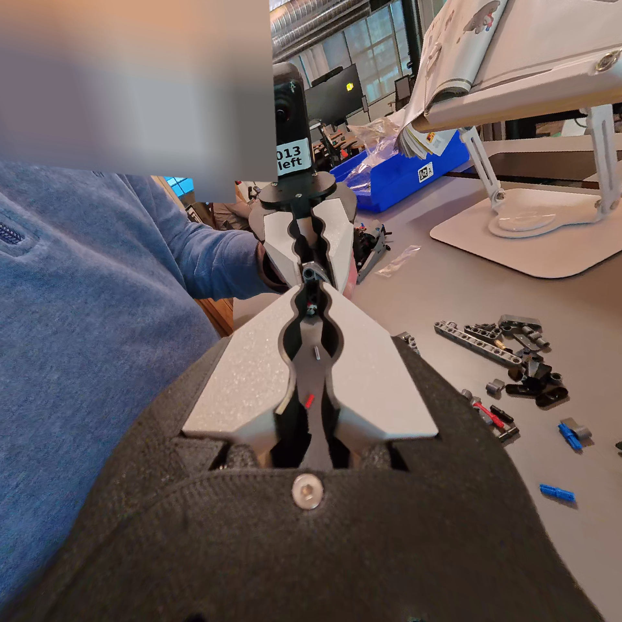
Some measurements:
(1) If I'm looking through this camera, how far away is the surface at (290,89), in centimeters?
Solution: Estimated at 19.3 centimeters.
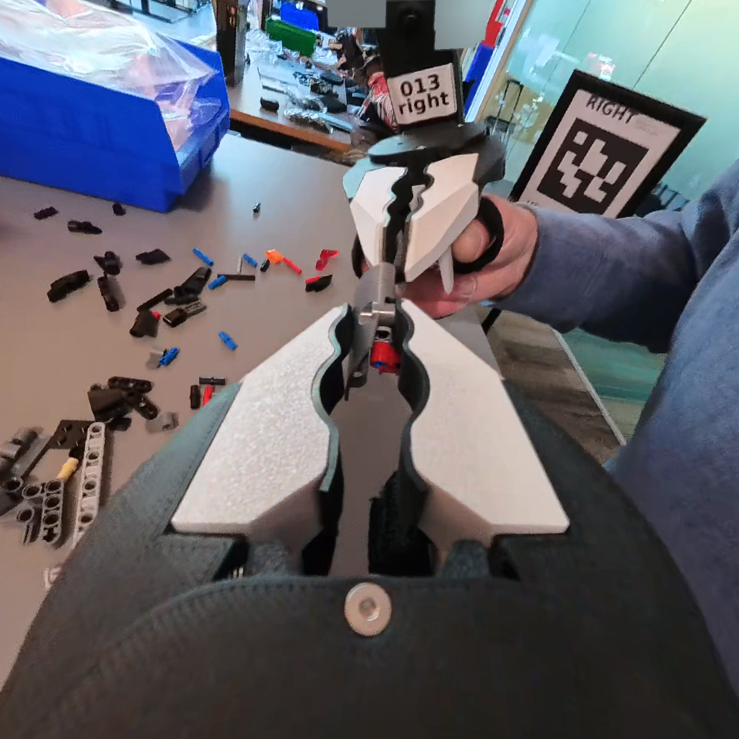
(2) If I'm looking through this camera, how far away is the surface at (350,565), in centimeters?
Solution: Estimated at 20.9 centimeters.
